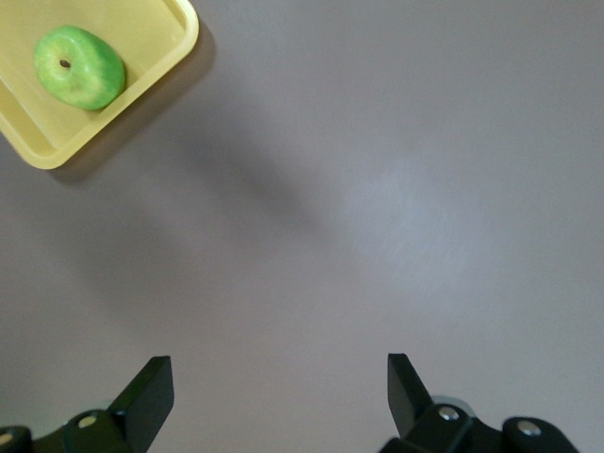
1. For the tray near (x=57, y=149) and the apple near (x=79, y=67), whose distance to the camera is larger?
tray
